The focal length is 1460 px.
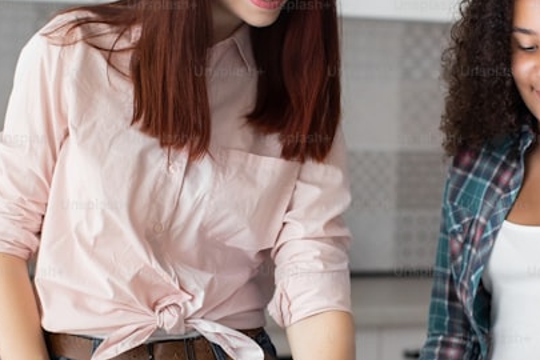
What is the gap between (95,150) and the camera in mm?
1792

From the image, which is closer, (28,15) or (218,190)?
(218,190)

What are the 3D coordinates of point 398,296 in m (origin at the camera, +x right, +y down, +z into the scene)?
(0.29, 0.26, 3.28)

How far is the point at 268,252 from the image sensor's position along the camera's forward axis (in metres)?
1.93

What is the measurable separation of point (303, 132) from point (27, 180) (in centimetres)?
35

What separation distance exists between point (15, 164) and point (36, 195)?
5 centimetres

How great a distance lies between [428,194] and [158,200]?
6.53 feet

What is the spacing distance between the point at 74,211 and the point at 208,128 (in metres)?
0.19

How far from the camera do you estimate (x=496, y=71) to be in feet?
6.36

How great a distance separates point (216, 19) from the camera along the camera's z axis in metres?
1.86

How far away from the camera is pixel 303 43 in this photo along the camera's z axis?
1868 mm

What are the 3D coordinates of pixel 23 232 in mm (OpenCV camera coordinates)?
(-304, 65, 1798)

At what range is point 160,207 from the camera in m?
1.83

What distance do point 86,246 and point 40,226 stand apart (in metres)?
0.07

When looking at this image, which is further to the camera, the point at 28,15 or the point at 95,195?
the point at 28,15

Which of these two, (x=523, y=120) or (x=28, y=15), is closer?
(x=523, y=120)

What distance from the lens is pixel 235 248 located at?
1.88 metres

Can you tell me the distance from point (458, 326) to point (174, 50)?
21.1 inches

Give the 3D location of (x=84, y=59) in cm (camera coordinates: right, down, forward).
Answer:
(-23, -15, 180)

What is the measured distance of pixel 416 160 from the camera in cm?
372

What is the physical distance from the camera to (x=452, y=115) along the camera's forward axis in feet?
6.57
